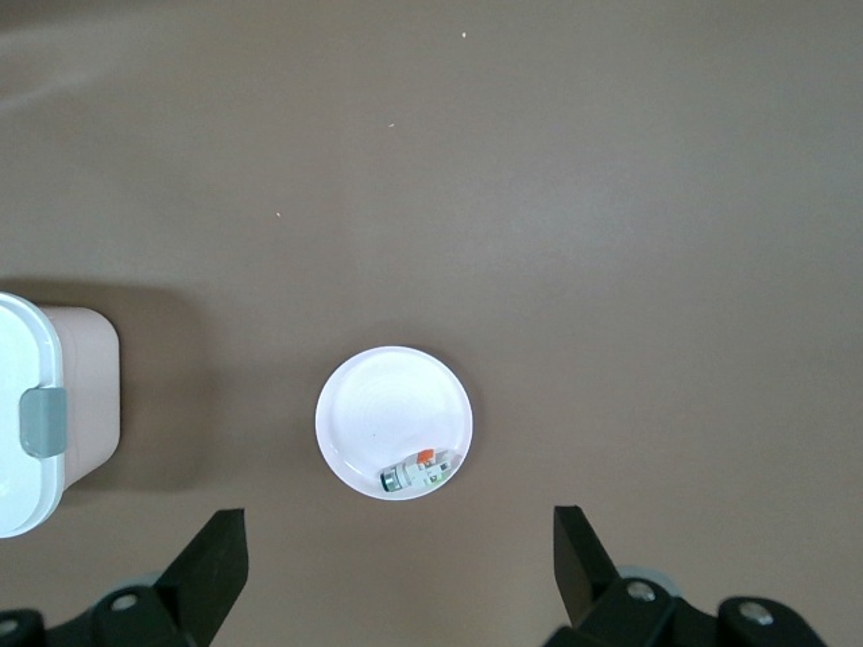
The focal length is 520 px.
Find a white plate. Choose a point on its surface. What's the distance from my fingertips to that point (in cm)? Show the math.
Where the fingertips would meet: pixel (400, 515), depth ≈ 16.4 cm
White plate: pixel (391, 405), depth ≈ 62.4 cm
Ahead = object depth − fingertip depth = 62.4 − 16.4 = 46.0 cm
Right of the fingertips ≈ -4.0 cm
Down from the fingertips ≈ 3.5 cm
Total distance = √(ahead² + right² + down²) = √(46.0² + (-4.0)² + 3.5²) = 46.3 cm
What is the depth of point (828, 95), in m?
0.573
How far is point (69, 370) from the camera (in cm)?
51.6
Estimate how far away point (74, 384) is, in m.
0.529
